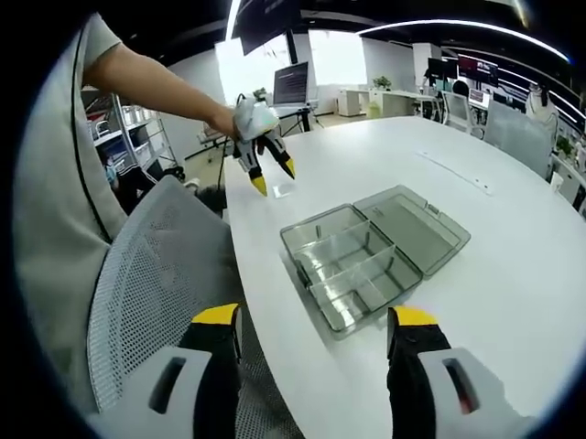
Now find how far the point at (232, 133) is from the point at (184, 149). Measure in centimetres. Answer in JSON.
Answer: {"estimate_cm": 446.6}
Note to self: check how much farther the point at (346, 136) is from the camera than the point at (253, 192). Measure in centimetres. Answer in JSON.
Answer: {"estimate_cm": 23.8}
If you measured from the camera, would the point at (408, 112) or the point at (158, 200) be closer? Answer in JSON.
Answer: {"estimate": "point at (158, 200)"}
